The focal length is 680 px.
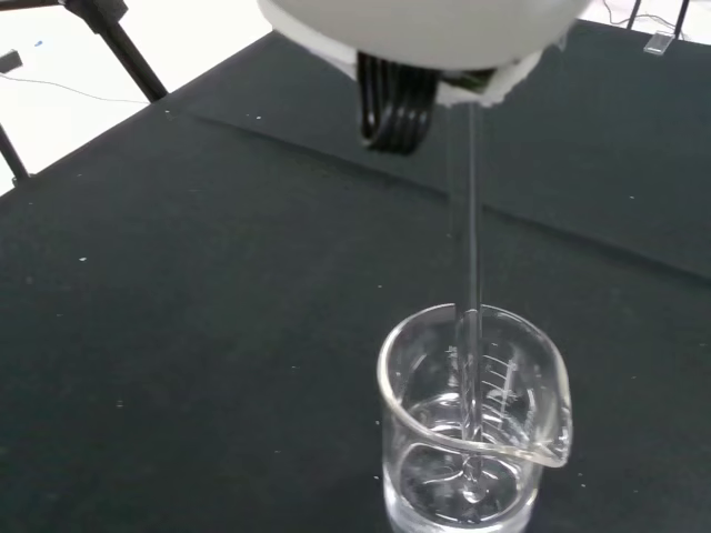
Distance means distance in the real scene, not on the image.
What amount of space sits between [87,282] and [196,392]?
4.74 inches

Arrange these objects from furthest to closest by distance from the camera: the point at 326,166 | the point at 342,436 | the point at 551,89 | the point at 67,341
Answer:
the point at 551,89
the point at 326,166
the point at 67,341
the point at 342,436

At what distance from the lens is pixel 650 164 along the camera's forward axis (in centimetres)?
50.4

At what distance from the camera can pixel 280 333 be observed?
0.393 m

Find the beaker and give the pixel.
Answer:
[420, 489]

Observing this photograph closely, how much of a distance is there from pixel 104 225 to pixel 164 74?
1772 mm

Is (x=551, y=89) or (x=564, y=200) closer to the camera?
(x=564, y=200)

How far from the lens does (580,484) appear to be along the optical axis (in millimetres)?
320

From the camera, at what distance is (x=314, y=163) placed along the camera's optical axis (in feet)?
1.700

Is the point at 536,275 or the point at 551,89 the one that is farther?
the point at 551,89

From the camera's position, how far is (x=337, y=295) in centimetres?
41.4

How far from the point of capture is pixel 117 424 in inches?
13.82

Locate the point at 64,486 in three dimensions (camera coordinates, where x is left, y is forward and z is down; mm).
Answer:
(140, 326, 105)

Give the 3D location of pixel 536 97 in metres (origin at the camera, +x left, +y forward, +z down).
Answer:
(-0.151, 0.581, -0.146)

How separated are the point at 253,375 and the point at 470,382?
0.131m

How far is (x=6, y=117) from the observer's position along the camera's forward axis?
1919 mm

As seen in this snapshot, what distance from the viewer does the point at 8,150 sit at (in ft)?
3.492

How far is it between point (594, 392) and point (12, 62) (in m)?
2.277
